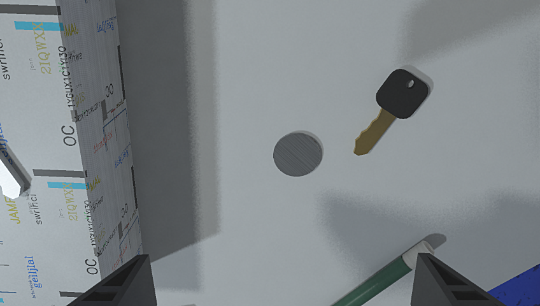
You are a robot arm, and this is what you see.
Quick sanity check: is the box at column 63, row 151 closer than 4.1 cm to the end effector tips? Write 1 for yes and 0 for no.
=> 0
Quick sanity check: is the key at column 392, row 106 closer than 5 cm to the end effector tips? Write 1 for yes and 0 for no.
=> 0
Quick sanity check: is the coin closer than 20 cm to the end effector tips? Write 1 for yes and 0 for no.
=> 1
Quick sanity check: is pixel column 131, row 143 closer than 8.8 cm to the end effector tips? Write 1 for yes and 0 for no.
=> 0
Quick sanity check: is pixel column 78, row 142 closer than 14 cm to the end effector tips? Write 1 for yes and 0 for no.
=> 1
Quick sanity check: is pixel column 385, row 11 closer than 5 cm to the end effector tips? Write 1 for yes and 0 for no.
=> 0
